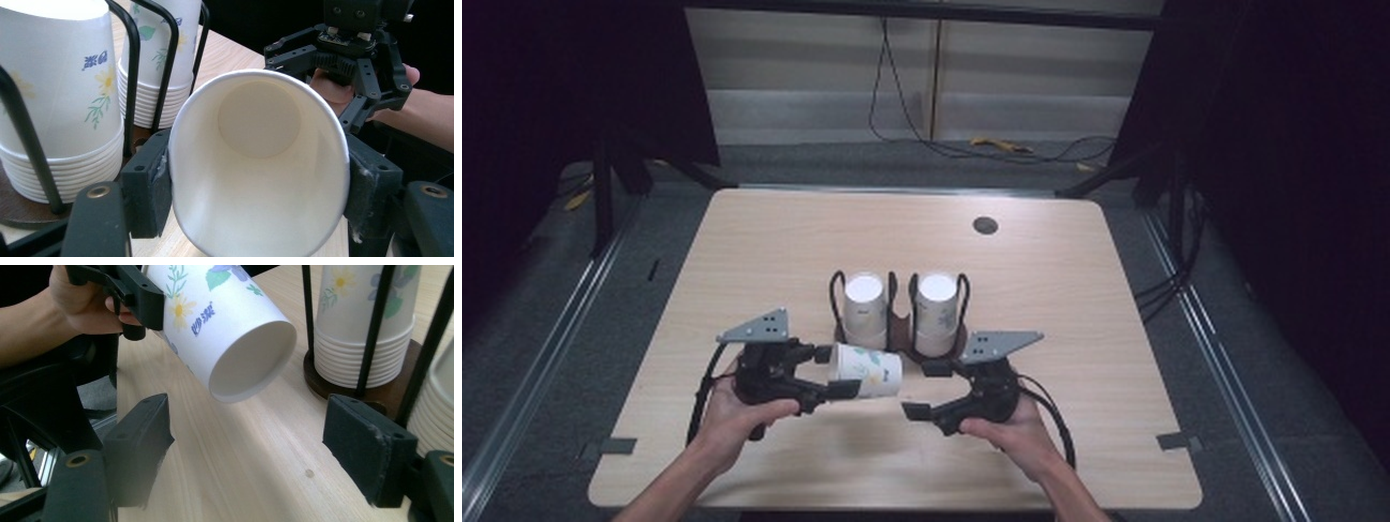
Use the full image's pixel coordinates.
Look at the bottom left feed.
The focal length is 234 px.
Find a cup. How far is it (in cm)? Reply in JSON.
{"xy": [225, 333], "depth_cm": 10.2}
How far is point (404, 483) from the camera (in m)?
0.067
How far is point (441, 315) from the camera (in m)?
0.106
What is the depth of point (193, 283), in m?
0.108
